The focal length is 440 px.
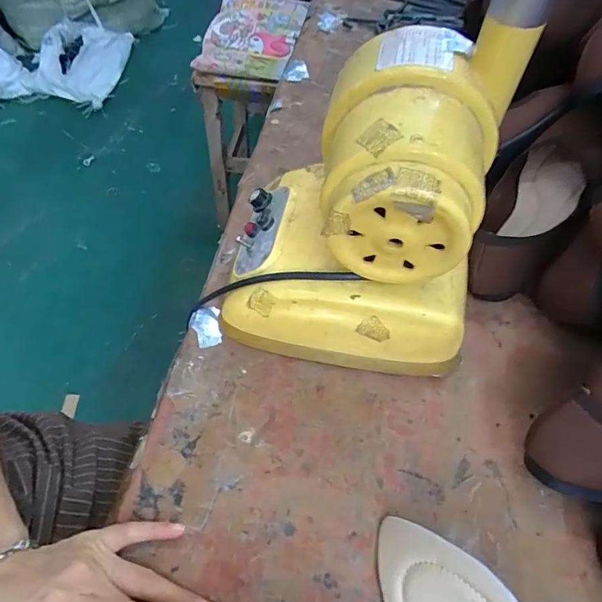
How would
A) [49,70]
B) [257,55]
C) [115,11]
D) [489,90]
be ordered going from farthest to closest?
1. [115,11]
2. [49,70]
3. [257,55]
4. [489,90]

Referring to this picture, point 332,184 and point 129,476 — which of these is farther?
point 129,476

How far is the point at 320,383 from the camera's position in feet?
1.259

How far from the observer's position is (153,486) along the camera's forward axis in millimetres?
336

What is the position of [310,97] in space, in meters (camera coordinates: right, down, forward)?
(0.012, -0.281, 0.610)

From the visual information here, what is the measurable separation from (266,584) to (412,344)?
0.201 metres

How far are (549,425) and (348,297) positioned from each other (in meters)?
0.170

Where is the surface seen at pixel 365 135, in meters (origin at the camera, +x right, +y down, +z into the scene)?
(0.039, -0.099, 0.264)

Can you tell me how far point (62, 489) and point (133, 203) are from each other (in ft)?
4.217

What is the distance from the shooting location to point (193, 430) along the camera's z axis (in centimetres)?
35.9

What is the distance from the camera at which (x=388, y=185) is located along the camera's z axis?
9.72 inches

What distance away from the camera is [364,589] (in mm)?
301

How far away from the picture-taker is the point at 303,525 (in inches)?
12.75

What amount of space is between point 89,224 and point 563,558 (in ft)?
5.049

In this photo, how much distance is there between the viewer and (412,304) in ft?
1.089

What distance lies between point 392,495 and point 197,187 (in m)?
1.344

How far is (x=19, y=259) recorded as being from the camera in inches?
51.37

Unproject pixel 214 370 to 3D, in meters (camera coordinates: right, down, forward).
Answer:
(-0.076, 0.062, 0.391)

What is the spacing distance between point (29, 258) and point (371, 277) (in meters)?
1.318

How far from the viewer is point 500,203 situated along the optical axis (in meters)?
0.455

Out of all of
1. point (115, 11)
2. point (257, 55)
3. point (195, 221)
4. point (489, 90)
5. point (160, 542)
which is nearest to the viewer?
point (489, 90)

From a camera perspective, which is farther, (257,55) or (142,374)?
(142,374)

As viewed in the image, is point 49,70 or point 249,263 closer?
point 249,263
